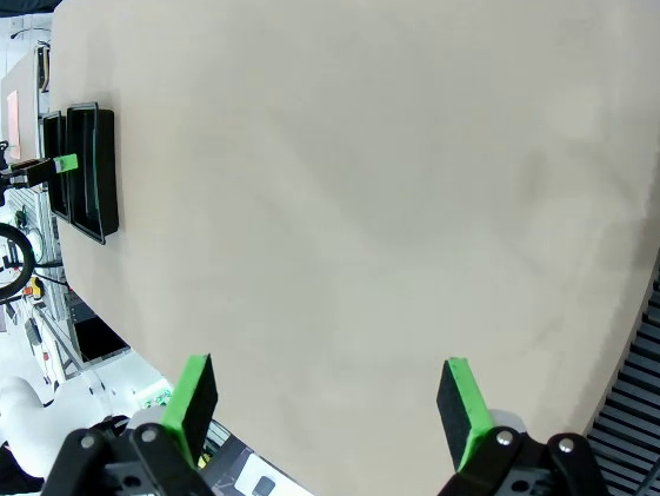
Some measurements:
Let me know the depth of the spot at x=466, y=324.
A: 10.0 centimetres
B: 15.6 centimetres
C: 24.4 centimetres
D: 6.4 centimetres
C

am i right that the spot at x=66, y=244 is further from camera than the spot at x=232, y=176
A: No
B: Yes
B

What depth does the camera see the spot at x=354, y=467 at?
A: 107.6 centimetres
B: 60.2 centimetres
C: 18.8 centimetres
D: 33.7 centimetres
D

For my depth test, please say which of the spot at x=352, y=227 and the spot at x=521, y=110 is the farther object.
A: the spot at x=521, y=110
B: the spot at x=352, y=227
B

